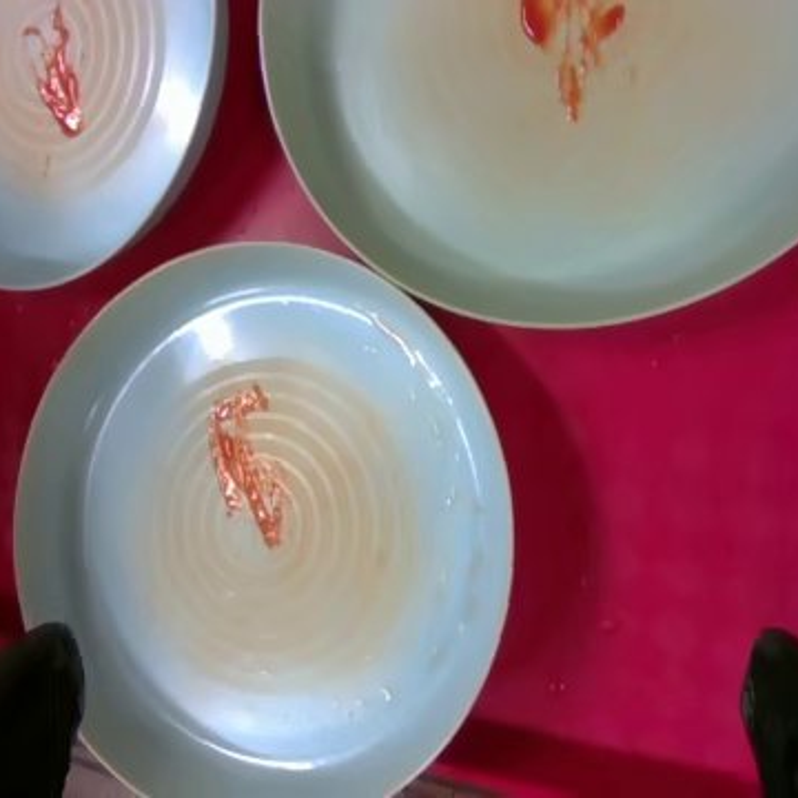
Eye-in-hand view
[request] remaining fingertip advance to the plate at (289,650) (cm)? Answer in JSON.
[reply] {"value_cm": 11.1}
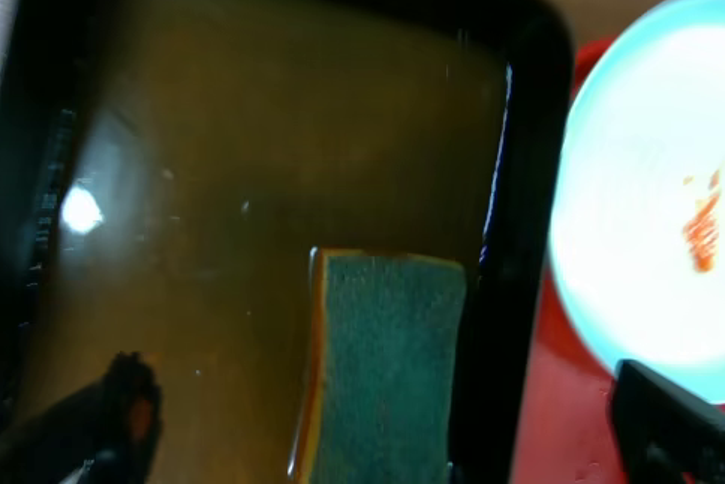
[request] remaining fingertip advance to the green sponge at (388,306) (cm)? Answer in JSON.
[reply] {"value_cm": 7.7}
